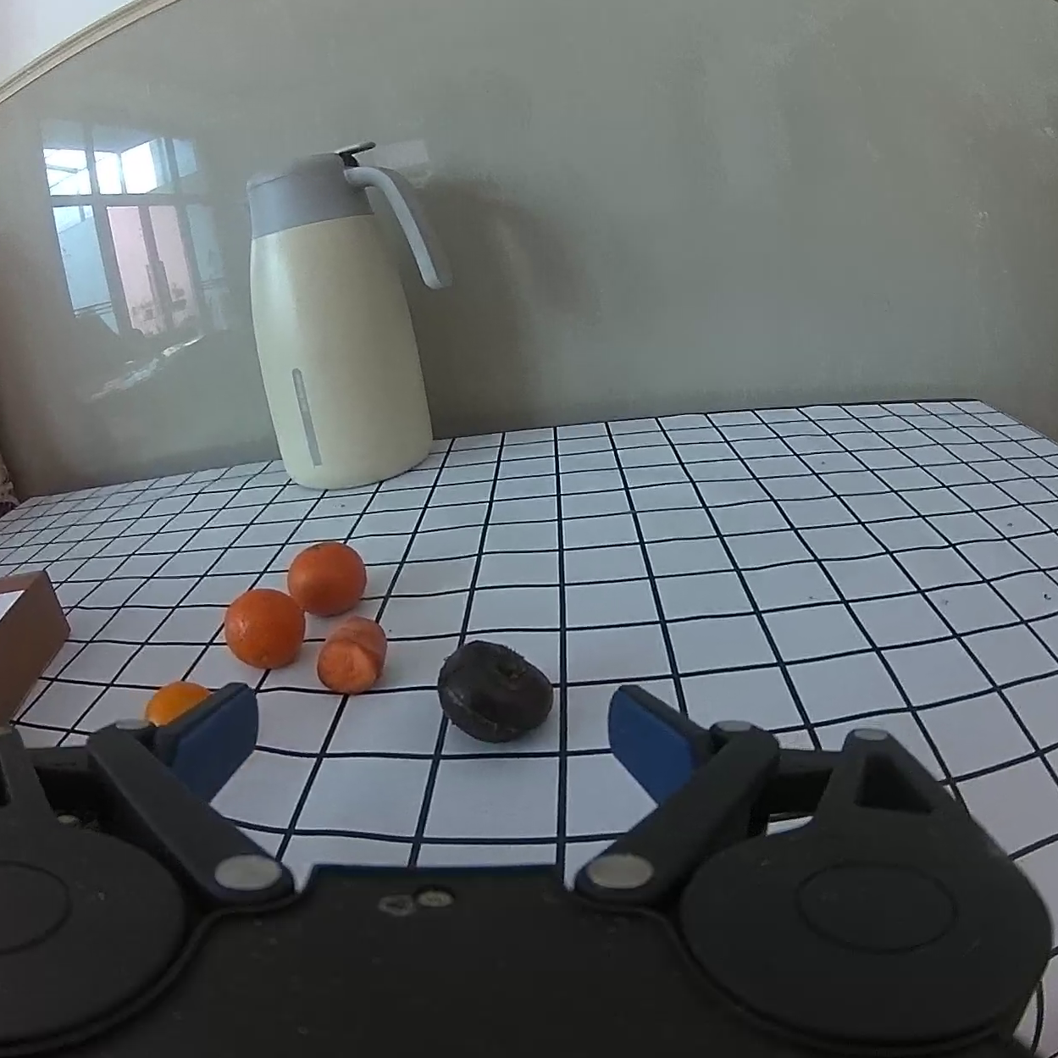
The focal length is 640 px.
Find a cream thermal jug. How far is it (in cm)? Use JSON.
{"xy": [331, 313], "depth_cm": 45.9}
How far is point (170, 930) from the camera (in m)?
0.04
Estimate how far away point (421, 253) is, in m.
0.44
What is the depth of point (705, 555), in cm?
32.7
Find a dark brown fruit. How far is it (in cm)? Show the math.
Location: (495, 695)
Edge pixels: (447, 659), (536, 727)
Size in pixels = √((536 − 447)² + (727 − 659)²) = 112 px
Physical size ≈ 4.2 cm
Depth = focal length × physical size / size in pixels = 640 × 4.2 / 112 = 24.0 cm
